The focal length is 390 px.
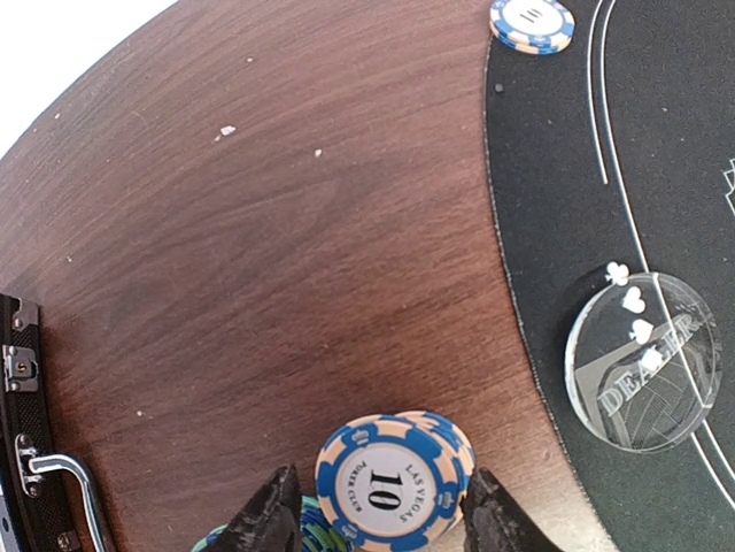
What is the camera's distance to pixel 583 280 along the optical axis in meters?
0.122

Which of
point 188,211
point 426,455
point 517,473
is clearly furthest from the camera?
point 188,211

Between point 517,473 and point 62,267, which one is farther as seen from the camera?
point 62,267

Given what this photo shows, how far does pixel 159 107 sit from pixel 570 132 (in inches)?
8.65

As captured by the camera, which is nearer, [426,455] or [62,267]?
[426,455]

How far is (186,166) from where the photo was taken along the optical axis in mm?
172

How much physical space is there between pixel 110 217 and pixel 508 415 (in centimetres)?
21.9

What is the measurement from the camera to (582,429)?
112 millimetres

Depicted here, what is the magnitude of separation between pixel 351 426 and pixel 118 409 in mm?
134

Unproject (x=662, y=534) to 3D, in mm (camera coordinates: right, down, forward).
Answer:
(105, 91, 96)

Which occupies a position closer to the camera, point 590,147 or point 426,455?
point 426,455

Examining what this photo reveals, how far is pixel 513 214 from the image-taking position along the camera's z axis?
0.132 meters

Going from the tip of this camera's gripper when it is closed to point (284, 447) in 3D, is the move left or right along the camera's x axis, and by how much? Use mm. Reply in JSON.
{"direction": "left", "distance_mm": 36}

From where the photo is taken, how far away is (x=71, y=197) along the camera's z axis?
19.4 cm

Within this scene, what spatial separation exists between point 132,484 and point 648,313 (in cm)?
23.2

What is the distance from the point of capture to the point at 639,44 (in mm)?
133

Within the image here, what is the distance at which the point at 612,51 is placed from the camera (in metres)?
0.135

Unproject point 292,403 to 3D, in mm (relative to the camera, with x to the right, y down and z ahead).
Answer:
(-32, 43, 137)

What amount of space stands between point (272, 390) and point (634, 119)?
7.27 inches

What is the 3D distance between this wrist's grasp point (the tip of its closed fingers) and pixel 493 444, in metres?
0.047

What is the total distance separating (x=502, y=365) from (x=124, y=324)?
17.1 cm

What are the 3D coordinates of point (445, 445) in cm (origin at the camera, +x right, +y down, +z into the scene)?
(1.8, 4.3, 9.8)

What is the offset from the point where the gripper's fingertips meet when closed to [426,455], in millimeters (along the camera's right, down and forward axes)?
(11, -9, 0)

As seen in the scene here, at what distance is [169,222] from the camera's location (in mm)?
167

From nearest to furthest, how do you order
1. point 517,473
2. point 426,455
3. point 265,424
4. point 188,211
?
point 426,455 → point 517,473 → point 265,424 → point 188,211

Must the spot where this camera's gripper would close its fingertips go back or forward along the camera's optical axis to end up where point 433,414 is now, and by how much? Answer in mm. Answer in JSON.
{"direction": "forward", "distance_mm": 31}

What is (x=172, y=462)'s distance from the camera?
14.3cm
